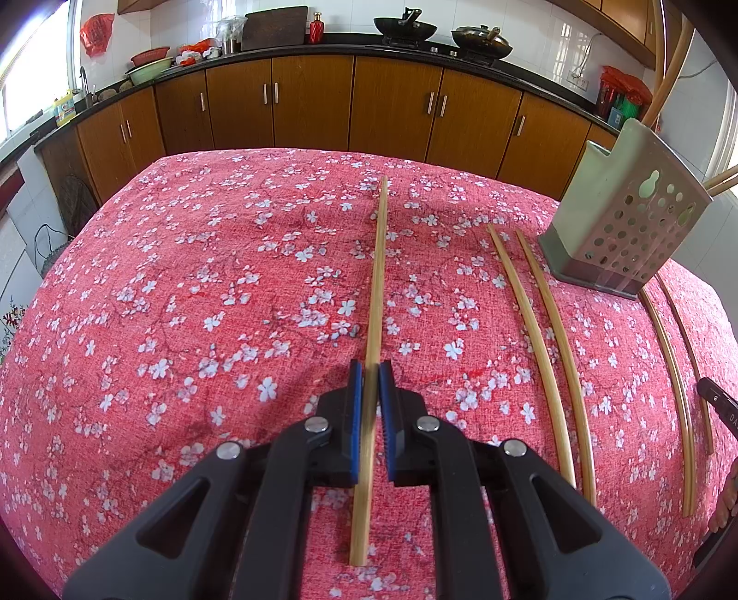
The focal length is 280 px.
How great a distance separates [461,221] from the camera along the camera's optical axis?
0.699 ft

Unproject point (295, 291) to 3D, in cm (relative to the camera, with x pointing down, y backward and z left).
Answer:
(-0.6, -15.3, 3.9)

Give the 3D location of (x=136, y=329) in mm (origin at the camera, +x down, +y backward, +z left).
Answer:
(16, -123, 134)

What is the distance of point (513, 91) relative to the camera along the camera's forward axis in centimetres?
86.3

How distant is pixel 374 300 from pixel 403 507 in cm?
10.2

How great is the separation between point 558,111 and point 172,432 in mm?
1557

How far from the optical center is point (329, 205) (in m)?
0.204

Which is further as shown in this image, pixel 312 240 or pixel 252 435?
pixel 312 240

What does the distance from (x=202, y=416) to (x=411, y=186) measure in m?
0.235

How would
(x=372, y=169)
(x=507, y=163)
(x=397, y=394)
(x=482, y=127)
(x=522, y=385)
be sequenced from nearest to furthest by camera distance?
(x=397, y=394) < (x=522, y=385) < (x=372, y=169) < (x=482, y=127) < (x=507, y=163)

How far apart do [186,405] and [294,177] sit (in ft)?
0.674

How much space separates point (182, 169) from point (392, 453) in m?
0.333

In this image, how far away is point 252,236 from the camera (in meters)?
0.179

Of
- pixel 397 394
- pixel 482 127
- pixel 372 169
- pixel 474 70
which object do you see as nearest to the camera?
pixel 397 394

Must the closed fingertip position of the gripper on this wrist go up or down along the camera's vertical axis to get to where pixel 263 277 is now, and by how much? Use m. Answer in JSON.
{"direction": "up", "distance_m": 0.049}

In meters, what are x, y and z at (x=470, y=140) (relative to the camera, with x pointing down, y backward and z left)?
(-0.744, -1.099, -0.474)

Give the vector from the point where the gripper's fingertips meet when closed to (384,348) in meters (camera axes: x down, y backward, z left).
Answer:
(-0.012, -0.006, -0.008)

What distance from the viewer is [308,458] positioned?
6.3 centimetres

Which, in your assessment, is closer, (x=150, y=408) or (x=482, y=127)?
(x=150, y=408)

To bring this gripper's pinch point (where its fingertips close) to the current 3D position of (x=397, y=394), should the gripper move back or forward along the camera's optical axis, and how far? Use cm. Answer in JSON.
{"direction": "back", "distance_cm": 3.9}

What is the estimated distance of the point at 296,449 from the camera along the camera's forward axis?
0.207 feet

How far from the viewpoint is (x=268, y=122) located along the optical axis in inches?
43.66

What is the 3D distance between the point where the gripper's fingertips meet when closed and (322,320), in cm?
3.6

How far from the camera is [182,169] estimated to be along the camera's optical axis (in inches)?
9.54

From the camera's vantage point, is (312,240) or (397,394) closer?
(397,394)

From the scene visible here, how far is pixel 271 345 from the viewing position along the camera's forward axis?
0.427 feet

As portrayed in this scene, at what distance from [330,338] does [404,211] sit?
0.124 m
